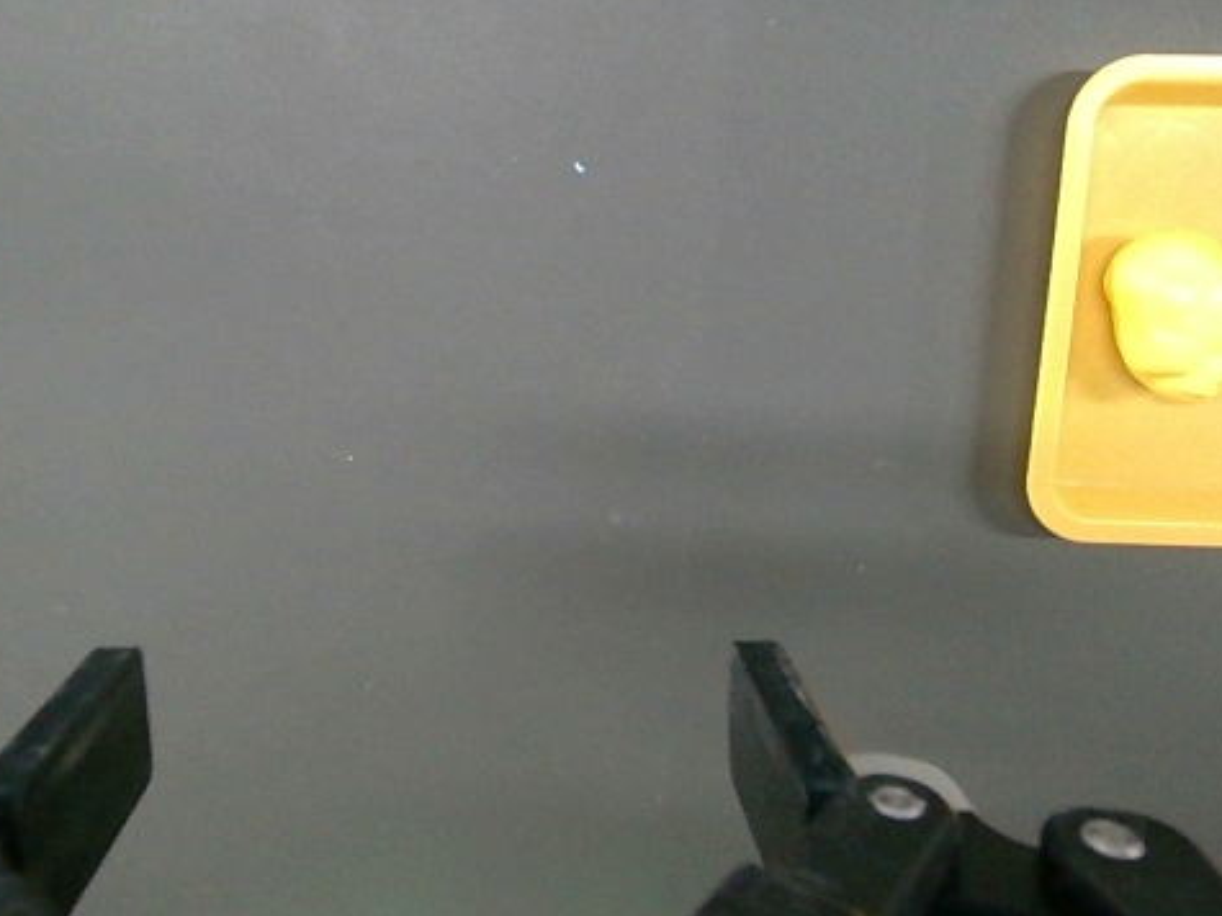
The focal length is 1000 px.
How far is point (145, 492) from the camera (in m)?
0.600
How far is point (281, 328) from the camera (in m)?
0.579
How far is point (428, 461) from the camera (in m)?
0.589
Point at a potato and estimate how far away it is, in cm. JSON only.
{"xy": [1179, 310], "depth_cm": 51.7}
